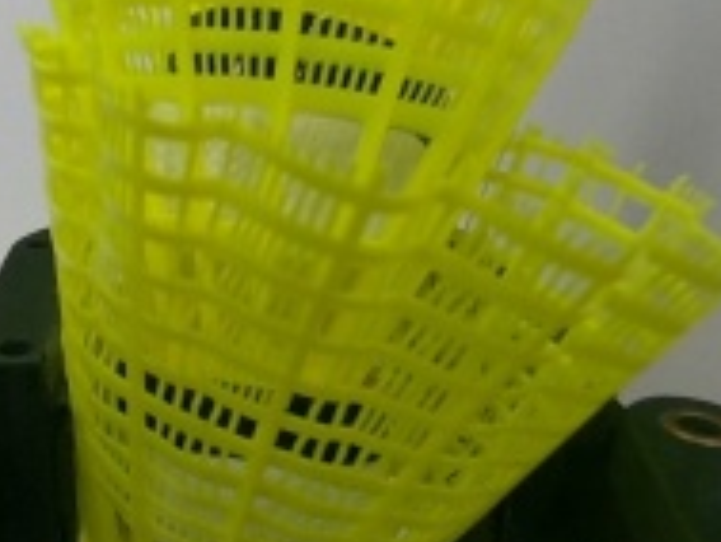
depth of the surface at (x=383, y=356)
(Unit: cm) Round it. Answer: approximately 6 cm
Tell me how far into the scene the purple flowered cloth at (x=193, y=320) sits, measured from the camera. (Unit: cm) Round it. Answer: not in frame
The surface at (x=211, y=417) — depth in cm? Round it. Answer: approximately 7 cm
